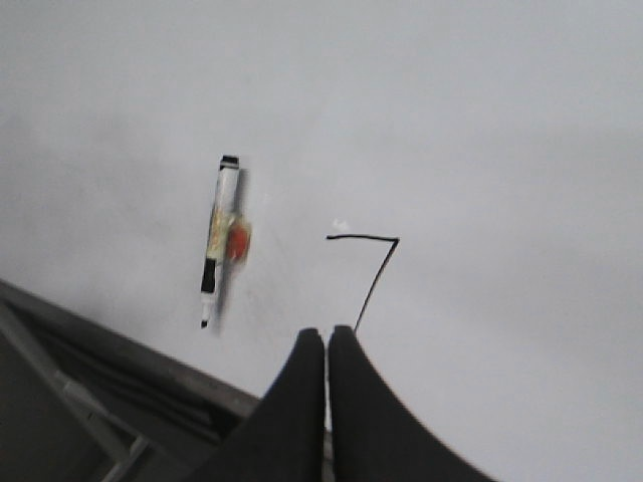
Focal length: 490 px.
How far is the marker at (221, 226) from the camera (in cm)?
39.4
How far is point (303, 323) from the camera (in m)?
0.373
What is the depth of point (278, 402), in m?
0.081
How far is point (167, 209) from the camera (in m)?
0.457
